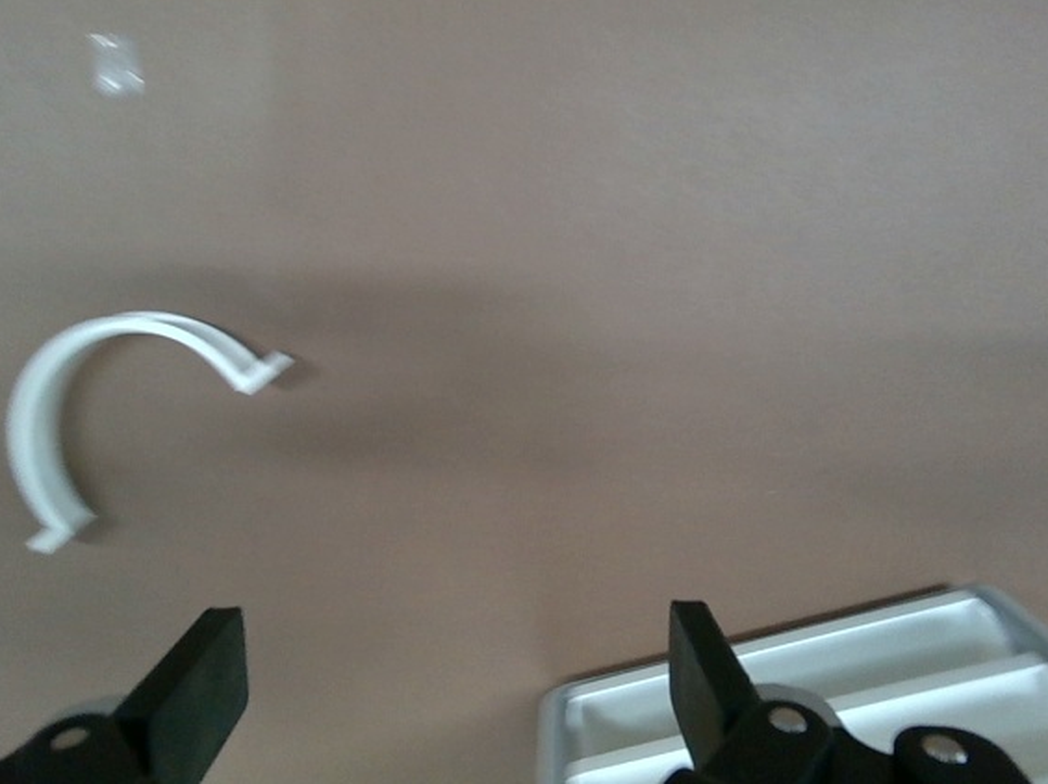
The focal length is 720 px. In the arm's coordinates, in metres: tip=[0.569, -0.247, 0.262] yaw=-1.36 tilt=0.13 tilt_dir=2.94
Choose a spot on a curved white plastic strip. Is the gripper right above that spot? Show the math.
Curved white plastic strip: pixel (38, 399)
Going straight down, the gripper lands at: (512, 358)
Error right in the picture ≈ -0.285 m
Error up in the picture ≈ -0.020 m
Picture right, in the arm's axes = (cos(yaw), sin(yaw)) = (cos(-1.36), sin(-1.36)) = (0.209, -0.978)
Picture up, in the arm's axes = (-sin(yaw), cos(yaw)) = (0.978, 0.209)
Move = error right × picture right + error up × picture up = -0.285 × (0.209, -0.978) + (-0.020) × (0.978, 0.209) = (-0.079, 0.275) m
Goal = tip + move = (0.569, -0.247) + (-0.079, 0.275) = (0.490, 0.028) m
Distance to move = √((-0.079)² + 0.275²) = 0.286 m
Lined up (within 0.02 m)? 0.286 ≥ 0.02, so no
